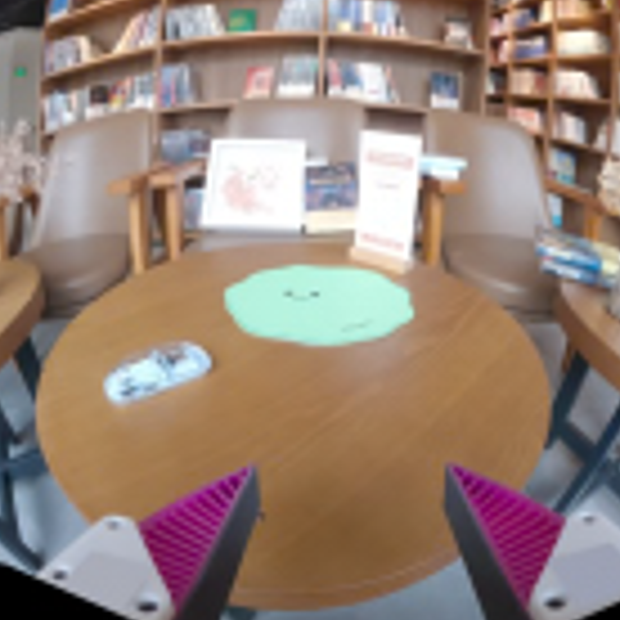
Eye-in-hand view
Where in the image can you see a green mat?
(321, 303)

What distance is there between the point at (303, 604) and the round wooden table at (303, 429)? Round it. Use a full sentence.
Measured in 3D, the distance from the point at (303, 604) to the round wooden table at (303, 429) is 0.15 meters.

